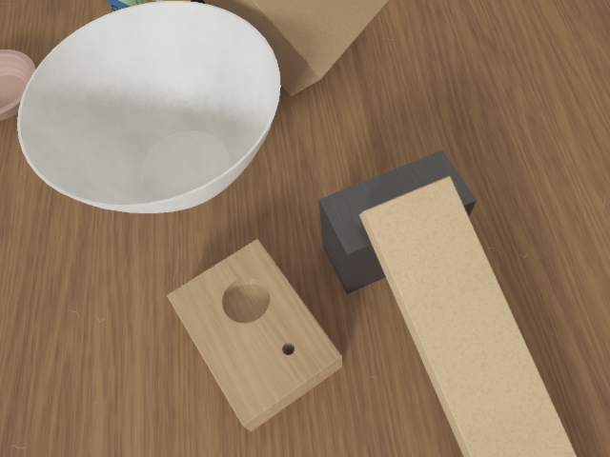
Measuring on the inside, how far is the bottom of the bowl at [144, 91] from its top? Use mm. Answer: 68
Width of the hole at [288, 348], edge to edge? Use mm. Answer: 6
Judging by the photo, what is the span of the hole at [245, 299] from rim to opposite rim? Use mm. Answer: 24
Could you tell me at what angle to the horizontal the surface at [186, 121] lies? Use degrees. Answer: 55
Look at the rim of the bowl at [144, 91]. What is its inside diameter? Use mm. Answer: 132
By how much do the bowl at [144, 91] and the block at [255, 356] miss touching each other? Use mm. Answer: 31
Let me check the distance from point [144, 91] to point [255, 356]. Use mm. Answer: 180
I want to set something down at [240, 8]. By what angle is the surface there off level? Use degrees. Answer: 90
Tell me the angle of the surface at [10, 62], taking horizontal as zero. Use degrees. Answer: 55
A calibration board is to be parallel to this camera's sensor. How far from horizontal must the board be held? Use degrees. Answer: 27
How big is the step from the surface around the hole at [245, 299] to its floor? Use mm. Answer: 9
